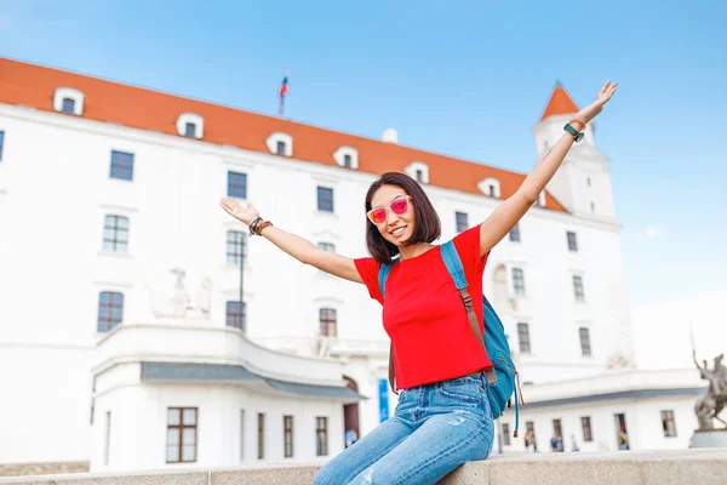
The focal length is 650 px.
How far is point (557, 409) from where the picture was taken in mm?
35469

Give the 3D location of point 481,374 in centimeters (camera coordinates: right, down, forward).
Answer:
(58, 64, 319)

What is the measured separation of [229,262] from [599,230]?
27.2 metres

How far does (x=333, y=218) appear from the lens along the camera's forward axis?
116 feet

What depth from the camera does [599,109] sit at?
3.34 m

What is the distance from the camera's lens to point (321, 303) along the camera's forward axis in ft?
109

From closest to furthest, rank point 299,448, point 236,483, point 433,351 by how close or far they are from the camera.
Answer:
1. point 433,351
2. point 236,483
3. point 299,448

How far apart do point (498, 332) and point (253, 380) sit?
56.8ft

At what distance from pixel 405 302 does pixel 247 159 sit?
3115cm

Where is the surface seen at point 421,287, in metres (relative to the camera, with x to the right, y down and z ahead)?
(0.29, 0.23, 3.32)

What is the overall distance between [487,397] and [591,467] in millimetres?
680

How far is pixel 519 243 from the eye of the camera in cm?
4188

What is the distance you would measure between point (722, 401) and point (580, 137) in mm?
21425

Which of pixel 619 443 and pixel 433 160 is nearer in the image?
pixel 619 443

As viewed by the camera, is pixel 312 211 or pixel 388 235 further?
pixel 312 211

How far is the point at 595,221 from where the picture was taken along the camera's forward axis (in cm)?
4562

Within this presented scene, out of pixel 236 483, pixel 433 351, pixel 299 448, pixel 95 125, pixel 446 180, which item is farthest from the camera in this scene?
pixel 446 180

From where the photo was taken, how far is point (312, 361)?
88.9 ft

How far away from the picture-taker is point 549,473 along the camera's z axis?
277cm

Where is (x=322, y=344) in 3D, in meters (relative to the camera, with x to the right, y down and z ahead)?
(-1.85, 4.66, 29.66)

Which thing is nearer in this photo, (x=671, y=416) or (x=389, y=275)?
(x=389, y=275)

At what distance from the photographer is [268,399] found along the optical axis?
929 inches

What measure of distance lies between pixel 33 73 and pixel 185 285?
522 inches
